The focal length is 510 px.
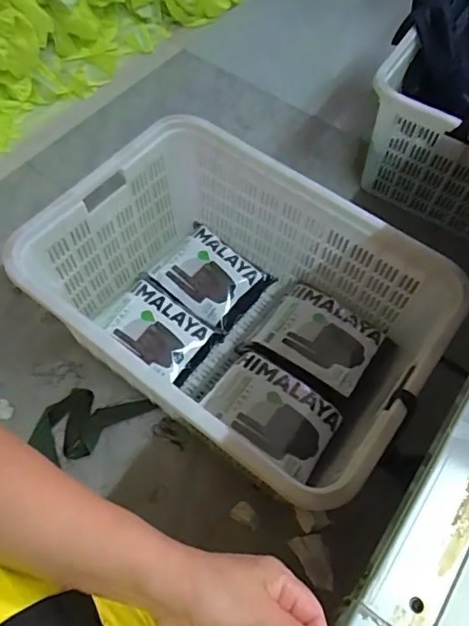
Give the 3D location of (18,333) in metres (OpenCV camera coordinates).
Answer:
(-0.597, 0.056, 1.404)

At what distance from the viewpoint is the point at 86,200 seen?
1.165 metres

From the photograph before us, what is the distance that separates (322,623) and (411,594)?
84 millimetres

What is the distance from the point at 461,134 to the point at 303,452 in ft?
2.906

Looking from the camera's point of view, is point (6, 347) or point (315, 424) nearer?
point (315, 424)

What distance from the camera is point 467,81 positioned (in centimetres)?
147.0

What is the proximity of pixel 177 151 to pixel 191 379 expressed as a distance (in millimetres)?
565

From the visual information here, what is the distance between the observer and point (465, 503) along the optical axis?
1.293 ft

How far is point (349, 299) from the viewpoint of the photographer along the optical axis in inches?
49.80

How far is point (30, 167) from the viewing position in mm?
1673

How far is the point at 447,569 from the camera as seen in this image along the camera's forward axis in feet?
1.224

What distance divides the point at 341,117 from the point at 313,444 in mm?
1285

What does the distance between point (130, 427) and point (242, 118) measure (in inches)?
46.10

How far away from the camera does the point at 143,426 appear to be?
1238 mm

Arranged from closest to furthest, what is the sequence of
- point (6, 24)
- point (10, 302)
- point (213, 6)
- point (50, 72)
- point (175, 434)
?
point (175, 434)
point (10, 302)
point (6, 24)
point (50, 72)
point (213, 6)

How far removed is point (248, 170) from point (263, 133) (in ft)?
2.321

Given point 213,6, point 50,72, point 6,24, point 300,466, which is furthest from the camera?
point 213,6

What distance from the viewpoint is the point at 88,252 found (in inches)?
47.53

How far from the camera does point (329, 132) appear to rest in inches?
74.52

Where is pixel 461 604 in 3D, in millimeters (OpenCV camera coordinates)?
(162, 208, 361)

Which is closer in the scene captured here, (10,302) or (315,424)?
(315,424)

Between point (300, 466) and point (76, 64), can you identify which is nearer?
point (300, 466)

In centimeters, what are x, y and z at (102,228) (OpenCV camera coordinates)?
(-31.8, -20.3, 122.2)
